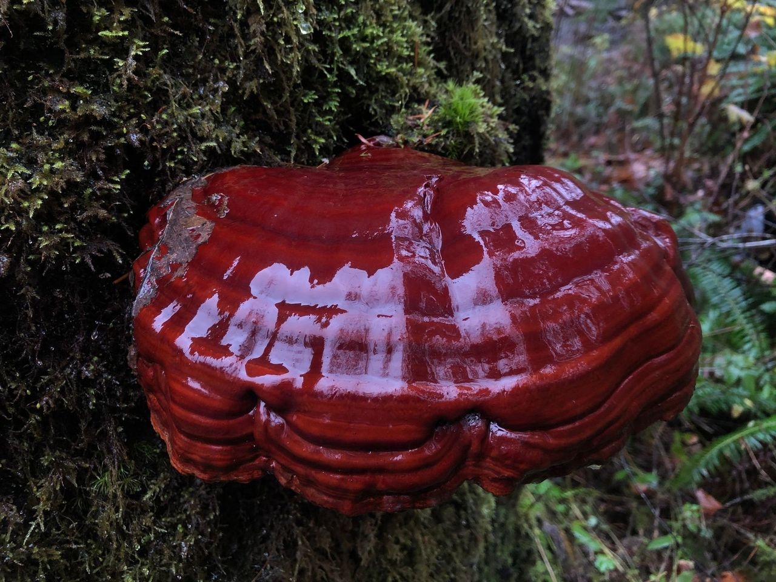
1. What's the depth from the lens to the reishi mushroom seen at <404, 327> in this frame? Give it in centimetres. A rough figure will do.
roughly 22 cm
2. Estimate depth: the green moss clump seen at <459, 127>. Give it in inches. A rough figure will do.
roughly 14 in
